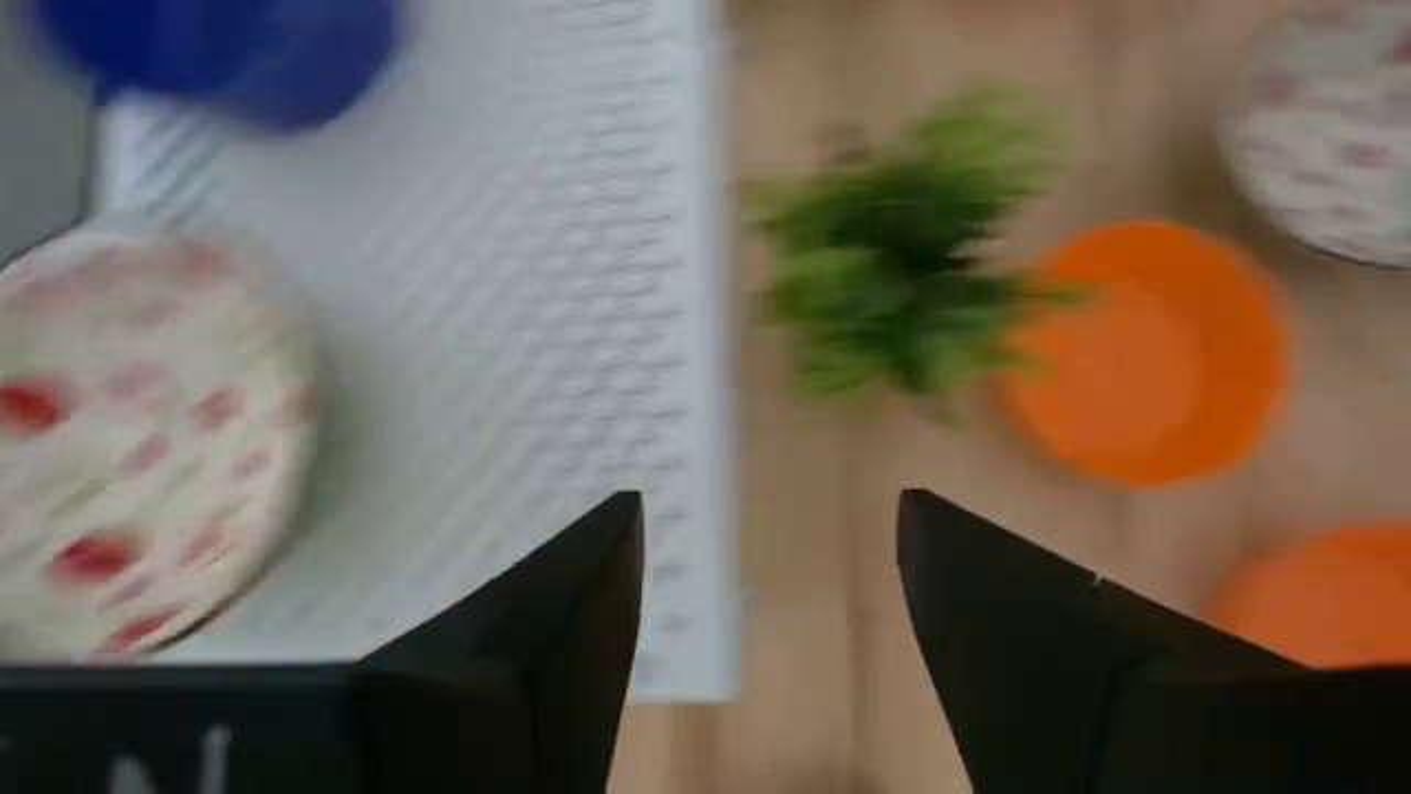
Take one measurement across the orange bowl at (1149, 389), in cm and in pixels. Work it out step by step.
True size ≈ 11.8 cm
Edges: (1109, 480), (1192, 231)
Apparent size = √((1192 − 1109)² + (480 − 231)²) = 262 px
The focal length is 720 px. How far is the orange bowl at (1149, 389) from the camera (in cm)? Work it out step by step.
Distance from the camera = focal length × true size / apparent size = 720 × 11.8 / 262 = 32.4 cm
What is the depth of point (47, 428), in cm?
22.1
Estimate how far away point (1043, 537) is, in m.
0.355
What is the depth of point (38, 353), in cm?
21.8
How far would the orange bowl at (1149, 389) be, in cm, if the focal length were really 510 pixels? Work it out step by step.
Distance from the camera = focal length × true size / apparent size = 510 × 11.8 / 262 = 23.0 cm
